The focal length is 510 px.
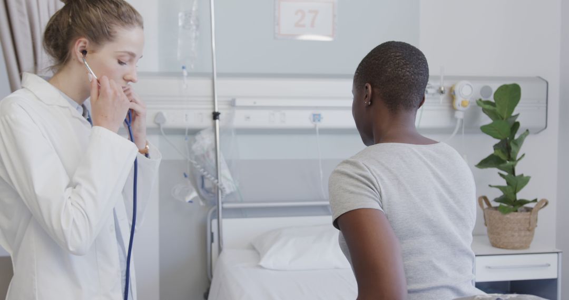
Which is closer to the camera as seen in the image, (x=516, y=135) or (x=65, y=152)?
(x=65, y=152)

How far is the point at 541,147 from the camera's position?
2.97m

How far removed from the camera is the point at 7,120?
3.71ft

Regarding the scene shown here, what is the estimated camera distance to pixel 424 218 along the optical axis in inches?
35.3

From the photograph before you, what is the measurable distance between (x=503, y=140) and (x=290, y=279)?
4.36 ft

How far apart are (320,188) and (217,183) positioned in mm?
580

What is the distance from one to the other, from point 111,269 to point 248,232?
1.41m

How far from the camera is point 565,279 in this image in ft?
9.55

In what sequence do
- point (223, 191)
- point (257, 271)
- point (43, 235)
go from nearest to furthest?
point (43, 235), point (257, 271), point (223, 191)

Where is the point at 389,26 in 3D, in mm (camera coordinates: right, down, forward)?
(578, -683, 2840)

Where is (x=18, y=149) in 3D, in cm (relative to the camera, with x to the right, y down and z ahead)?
(-58, 0, 112)

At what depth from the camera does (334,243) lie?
2.37 metres

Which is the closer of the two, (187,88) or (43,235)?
(43,235)

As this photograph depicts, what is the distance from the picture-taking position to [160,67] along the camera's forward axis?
266 cm

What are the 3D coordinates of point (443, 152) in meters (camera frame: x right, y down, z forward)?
(0.30, 0.01, 0.96)

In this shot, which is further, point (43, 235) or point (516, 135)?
point (516, 135)

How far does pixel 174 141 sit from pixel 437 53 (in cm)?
152

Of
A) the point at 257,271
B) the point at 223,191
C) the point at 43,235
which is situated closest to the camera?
the point at 43,235

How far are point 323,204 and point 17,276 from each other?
1.74 m

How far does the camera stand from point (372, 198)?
0.86 metres

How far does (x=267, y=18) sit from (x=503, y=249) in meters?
1.69

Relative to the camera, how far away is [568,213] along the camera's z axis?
114 inches

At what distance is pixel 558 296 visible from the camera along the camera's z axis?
2541 millimetres
